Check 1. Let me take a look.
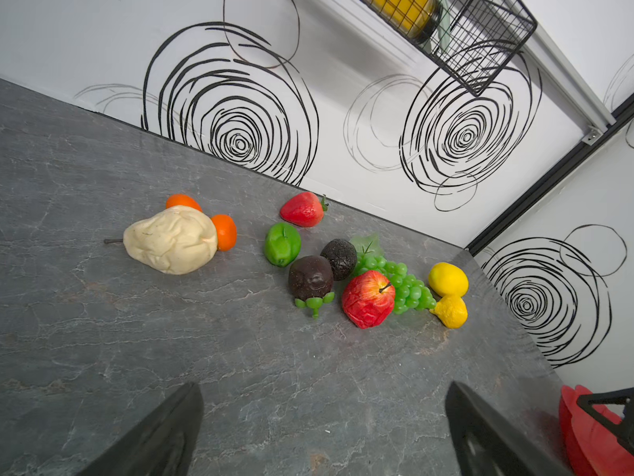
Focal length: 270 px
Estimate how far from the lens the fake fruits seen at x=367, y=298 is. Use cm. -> The scene depth at the fake fruits seen at x=367, y=298 is 34.5 centimeters.
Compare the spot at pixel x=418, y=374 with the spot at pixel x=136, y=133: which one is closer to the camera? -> Comparing the spot at pixel x=418, y=374 and the spot at pixel x=136, y=133, the smaller distance from the camera belongs to the spot at pixel x=418, y=374.
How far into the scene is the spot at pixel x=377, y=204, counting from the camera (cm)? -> The camera sees the spot at pixel x=377, y=204 at a depth of 68.4 centimeters.
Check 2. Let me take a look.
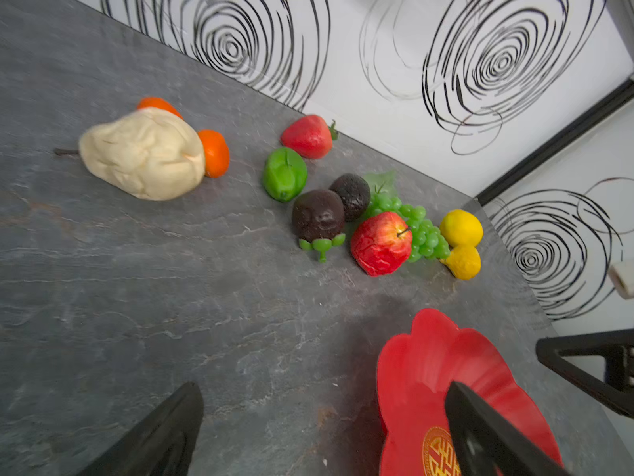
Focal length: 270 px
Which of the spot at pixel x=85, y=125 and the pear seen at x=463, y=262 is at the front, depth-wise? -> Of the spot at pixel x=85, y=125 and the pear seen at x=463, y=262, the one in front from the camera's view is the spot at pixel x=85, y=125.
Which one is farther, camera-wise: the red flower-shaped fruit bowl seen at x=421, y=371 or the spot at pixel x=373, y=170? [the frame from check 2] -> Looking at the red flower-shaped fruit bowl seen at x=421, y=371 and the spot at pixel x=373, y=170, the one further back is the spot at pixel x=373, y=170.
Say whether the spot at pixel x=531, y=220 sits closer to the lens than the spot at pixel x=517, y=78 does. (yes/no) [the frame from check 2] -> no
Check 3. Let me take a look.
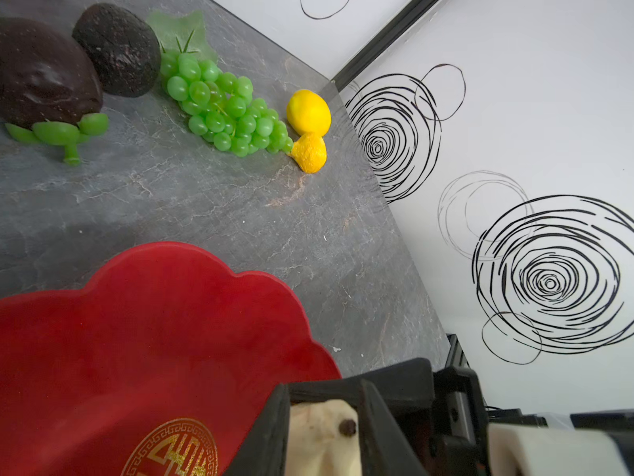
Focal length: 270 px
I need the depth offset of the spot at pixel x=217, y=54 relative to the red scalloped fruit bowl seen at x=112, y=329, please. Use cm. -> The depth gap between the red scalloped fruit bowl seen at x=112, y=329 and the farther spot at pixel x=217, y=54 is 22.4 centimeters.
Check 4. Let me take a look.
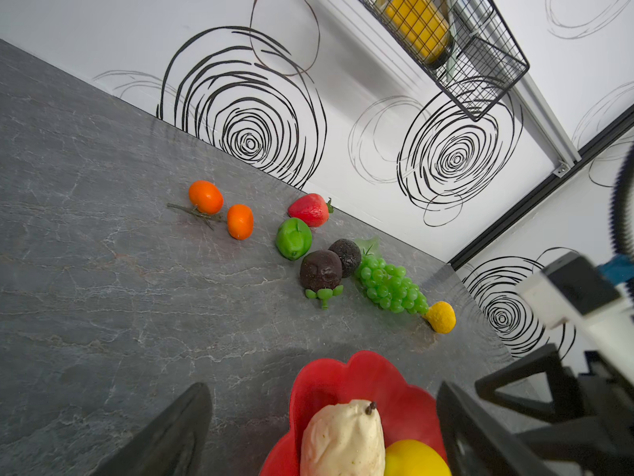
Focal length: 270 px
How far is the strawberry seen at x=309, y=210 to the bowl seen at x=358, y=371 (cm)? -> The straight-line distance between the strawberry seen at x=309, y=210 and the bowl seen at x=358, y=371 is 27.0 centimeters.
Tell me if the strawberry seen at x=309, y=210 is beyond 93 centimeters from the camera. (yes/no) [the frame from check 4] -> no
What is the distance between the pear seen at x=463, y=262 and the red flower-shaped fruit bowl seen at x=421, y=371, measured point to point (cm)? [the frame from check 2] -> The actual distance between the pear seen at x=463, y=262 and the red flower-shaped fruit bowl seen at x=421, y=371 is close to 22.4 centimeters.
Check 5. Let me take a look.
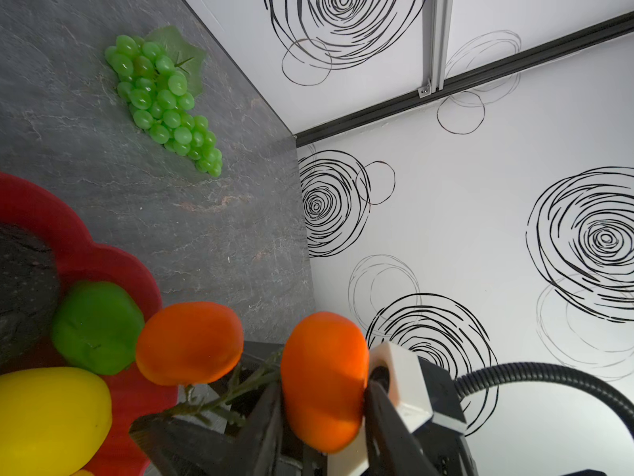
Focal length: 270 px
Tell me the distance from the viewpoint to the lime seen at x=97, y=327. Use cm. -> By my estimate, the lime seen at x=97, y=327 is 18.1 centimeters from the camera.
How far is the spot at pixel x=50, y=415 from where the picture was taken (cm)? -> The photo places the spot at pixel x=50, y=415 at a depth of 14.9 centimeters.
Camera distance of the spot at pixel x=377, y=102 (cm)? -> The scene depth at the spot at pixel x=377, y=102 is 77.2 centimeters.
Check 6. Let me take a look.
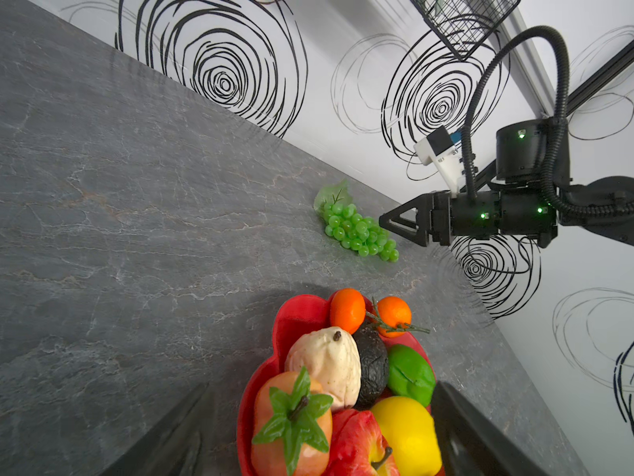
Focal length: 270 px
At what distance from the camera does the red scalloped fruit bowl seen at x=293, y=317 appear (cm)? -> The camera is separated from the red scalloped fruit bowl seen at x=293, y=317 by 24.5 centimeters.
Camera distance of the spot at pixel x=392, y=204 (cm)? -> The estimated depth of the spot at pixel x=392, y=204 from the camera is 74.8 centimeters.
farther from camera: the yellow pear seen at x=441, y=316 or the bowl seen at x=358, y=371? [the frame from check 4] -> Looking at the yellow pear seen at x=441, y=316 and the bowl seen at x=358, y=371, the one further back is the yellow pear.
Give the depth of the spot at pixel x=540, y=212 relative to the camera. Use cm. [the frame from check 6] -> The range from the camera to the spot at pixel x=540, y=212 is 30.4 centimeters.
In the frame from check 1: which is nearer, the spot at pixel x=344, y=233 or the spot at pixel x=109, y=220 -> Comparing how far the spot at pixel x=344, y=233 and the spot at pixel x=109, y=220 are from the camera, the nearer is the spot at pixel x=109, y=220.
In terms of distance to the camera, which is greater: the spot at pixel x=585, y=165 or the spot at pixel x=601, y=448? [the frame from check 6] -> Ranking the spot at pixel x=585, y=165 and the spot at pixel x=601, y=448 by depth, the farther comes out as the spot at pixel x=585, y=165.
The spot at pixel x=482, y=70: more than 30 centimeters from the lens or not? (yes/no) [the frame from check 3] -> yes
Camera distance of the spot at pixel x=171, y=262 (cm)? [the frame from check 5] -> The spot at pixel x=171, y=262 lies at roughly 31.6 centimeters from the camera.
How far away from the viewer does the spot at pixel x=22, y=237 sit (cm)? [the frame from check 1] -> In camera coordinates, the spot at pixel x=22, y=237 has a depth of 25.5 centimeters.
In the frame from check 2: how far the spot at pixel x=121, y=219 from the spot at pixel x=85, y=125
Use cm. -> Straight-line distance, the spot at pixel x=121, y=219 to the spot at pixel x=85, y=125: 10.2 centimeters.
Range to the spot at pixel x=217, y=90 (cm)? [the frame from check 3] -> The spot at pixel x=217, y=90 is at a depth of 27.1 centimeters.
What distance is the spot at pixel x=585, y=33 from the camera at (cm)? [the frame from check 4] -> The range from the camera to the spot at pixel x=585, y=33 is 52.3 centimeters.
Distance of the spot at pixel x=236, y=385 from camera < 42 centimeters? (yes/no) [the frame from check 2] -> yes
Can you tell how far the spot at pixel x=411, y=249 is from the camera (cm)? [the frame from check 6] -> The depth of the spot at pixel x=411, y=249 is 62.9 centimeters.
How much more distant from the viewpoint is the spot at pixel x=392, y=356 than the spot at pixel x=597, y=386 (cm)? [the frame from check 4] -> How much farther the spot at pixel x=392, y=356 is than the spot at pixel x=597, y=386 from the camera: 22.0 centimeters.
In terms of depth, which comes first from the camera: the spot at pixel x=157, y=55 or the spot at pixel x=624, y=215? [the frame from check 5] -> Of the spot at pixel x=157, y=55 and the spot at pixel x=624, y=215, the lower depth value goes to the spot at pixel x=157, y=55.
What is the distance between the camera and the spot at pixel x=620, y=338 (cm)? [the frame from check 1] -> Looking through the camera, the spot at pixel x=620, y=338 is about 53.7 centimeters away.
